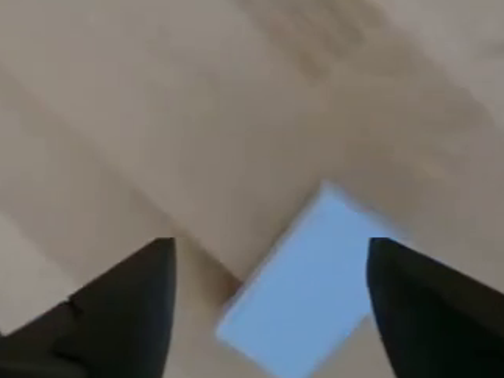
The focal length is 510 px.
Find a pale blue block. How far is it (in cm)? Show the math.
Location: (301, 306)
Opposite edges: (257, 362), (373, 213)
Apparent span = sqrt((373 - 257)^2 + (362 - 213)^2) = 189 px
Physical span: about 6.1 cm
Distance from the camera = focal length * physical span / apparent span = 510 * 6.1 / 189 = 16.5 cm
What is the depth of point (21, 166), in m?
0.18
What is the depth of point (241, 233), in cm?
17.1
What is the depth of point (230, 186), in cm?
16.7
